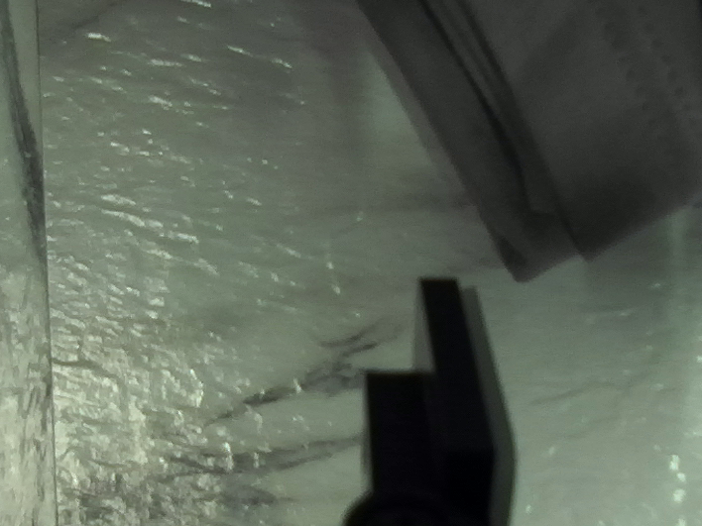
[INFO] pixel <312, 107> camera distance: 0.216 metres
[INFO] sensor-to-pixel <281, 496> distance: 0.224 metres
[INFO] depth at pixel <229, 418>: 0.223 metres
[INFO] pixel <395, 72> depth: 0.214 metres
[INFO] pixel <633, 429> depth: 0.215 metres
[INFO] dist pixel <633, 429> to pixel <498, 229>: 0.051 metres
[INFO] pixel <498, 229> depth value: 0.203 metres
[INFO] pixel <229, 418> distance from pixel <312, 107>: 0.067 metres
